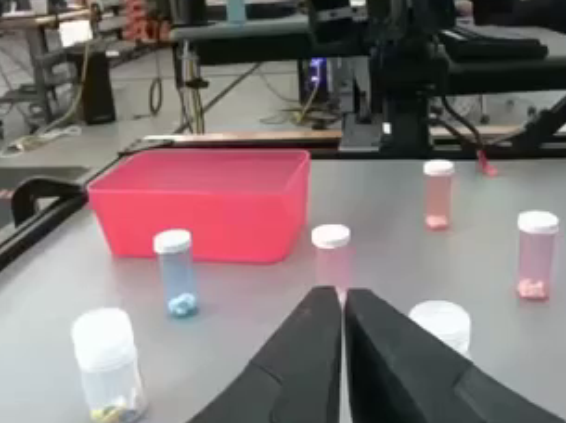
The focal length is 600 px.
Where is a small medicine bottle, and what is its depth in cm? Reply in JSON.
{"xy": [440, 199], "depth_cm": 62.2}
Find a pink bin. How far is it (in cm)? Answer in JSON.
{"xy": [251, 210], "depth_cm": 55.4}
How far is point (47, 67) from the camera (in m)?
3.655
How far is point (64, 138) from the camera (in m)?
3.236
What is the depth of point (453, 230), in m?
0.622
